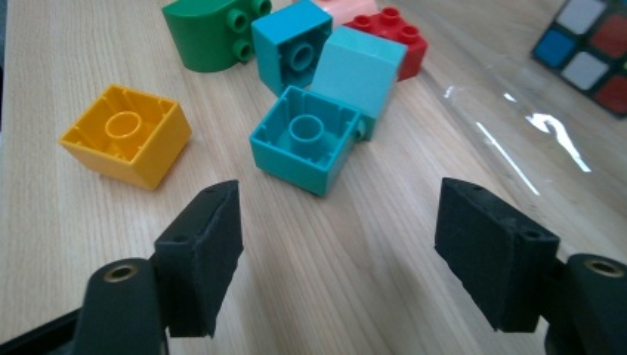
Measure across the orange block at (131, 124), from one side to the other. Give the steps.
Physical span ≈ 3.6 cm
Edges: (106, 175), (147, 93)
Apparent span = sqrt((147 - 106)^2 + (175 - 93)^2) = 92 px
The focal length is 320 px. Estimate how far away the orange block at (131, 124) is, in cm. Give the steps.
Distance = focal length * physical span / apparent span = 320 * 3.6 / 92 = 12.5 cm
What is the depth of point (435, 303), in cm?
11.0
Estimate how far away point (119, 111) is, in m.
0.13
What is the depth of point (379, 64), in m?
0.13
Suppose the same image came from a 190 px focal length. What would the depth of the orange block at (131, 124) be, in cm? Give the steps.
Distance = focal length * physical span / apparent span = 190 * 3.6 / 92 = 7.4 cm
